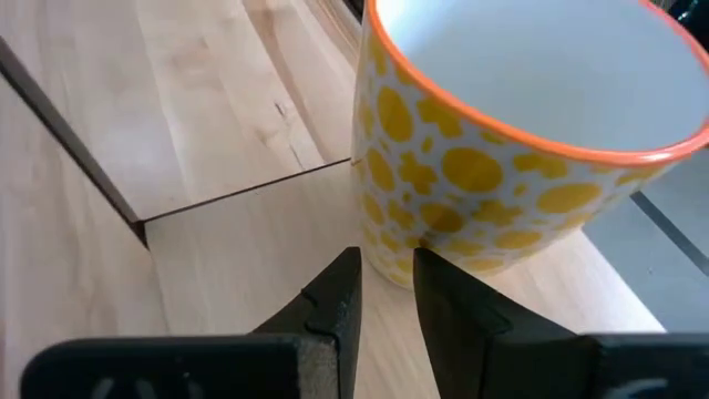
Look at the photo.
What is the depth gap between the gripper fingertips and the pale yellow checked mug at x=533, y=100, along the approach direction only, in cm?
3.4 centimetres.
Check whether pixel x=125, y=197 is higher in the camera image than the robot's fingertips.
Yes.
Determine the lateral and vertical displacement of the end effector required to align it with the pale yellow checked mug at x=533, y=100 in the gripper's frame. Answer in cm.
4.9 centimetres to the right / 4.4 centimetres up.
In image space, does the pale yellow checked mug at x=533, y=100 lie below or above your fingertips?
Above.
